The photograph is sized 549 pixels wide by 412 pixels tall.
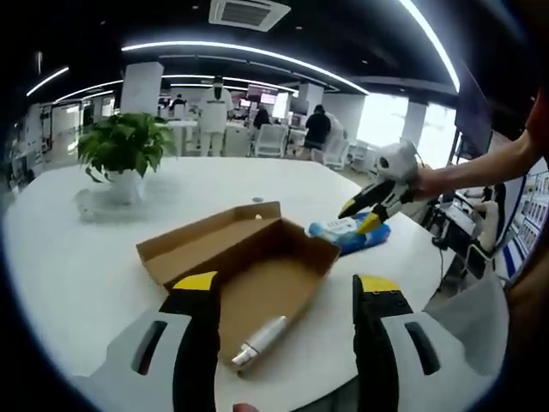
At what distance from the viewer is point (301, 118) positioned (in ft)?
13.08

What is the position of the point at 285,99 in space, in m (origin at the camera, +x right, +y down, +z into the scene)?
(0.118, -3.489, 5.726)

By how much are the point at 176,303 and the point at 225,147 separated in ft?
10.97

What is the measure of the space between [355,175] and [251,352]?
477.4 centimetres

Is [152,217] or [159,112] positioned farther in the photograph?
[159,112]

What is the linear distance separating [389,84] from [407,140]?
5.56m

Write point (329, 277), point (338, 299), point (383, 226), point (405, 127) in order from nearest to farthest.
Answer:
point (338, 299)
point (329, 277)
point (383, 226)
point (405, 127)

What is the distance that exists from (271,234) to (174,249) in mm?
221

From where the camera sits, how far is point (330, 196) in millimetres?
809

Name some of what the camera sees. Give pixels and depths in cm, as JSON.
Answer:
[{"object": "blue pack", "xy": [347, 233], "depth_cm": 43.8}, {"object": "tube", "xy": [259, 341], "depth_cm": 19.9}]

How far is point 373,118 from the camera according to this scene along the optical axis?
4.90m

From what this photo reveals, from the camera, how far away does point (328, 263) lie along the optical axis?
1.173 feet

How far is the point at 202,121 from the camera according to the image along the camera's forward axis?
2452mm

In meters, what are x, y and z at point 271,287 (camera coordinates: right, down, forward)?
(-0.020, 0.175, 0.325)

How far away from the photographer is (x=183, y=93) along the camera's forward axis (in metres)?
5.06

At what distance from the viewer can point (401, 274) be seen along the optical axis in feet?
1.30

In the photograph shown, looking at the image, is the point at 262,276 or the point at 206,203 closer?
the point at 262,276

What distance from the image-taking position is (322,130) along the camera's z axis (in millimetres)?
3333
